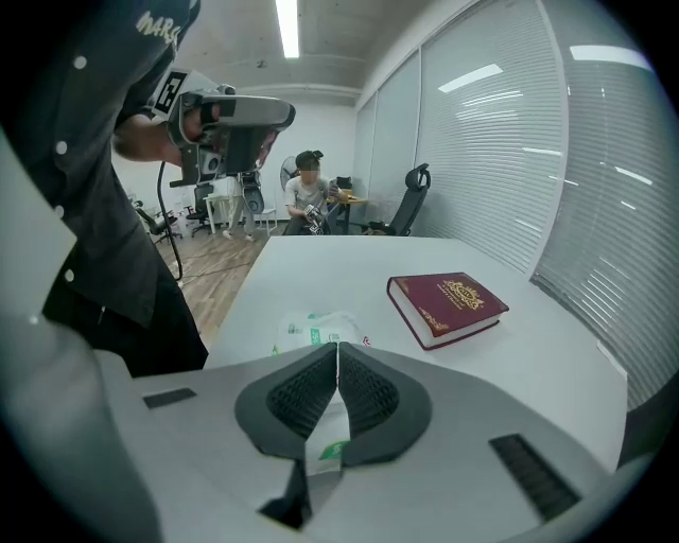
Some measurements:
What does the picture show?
A gripper faces a white table holding a dark red book and a white and green plastic package, with people and office chairs in the room beyond.
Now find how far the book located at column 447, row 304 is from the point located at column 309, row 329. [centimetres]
22.8 cm
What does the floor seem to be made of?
Wood or wood-look planks
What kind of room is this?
It looks like an office or workspace with a wood-look floor and blinds along one side.
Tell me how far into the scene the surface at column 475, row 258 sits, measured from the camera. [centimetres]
57.2 cm
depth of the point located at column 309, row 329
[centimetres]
19.8 cm
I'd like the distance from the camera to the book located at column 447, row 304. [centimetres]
24.1 cm
